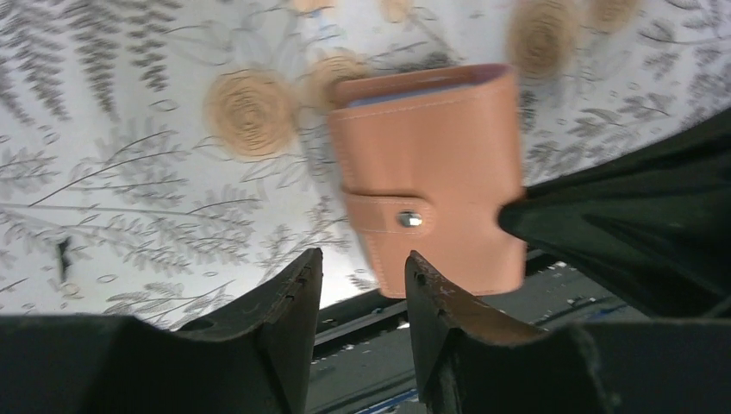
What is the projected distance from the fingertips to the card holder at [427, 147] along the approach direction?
Something like 3.0 centimeters.
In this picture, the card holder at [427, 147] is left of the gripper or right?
Right.
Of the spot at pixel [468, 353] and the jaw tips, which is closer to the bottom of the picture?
The spot at pixel [468, 353] is nearer the bottom of the picture than the jaw tips.
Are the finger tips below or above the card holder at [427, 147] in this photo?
In the photo, the finger tips are below the card holder at [427, 147].
